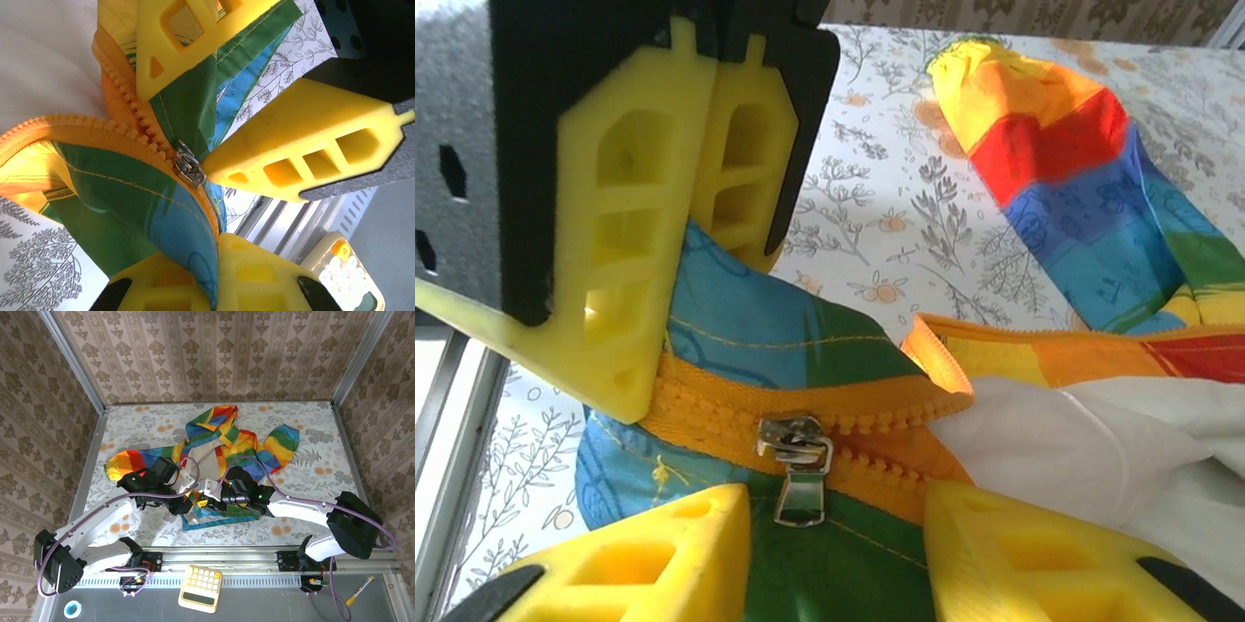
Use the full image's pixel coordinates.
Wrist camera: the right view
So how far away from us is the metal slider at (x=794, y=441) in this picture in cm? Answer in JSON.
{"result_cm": 8.3}
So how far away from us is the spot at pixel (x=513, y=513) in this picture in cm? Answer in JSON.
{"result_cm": 20.5}
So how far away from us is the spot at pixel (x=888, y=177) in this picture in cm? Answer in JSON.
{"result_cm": 35.5}
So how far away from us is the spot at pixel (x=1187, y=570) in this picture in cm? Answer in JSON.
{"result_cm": 6.0}
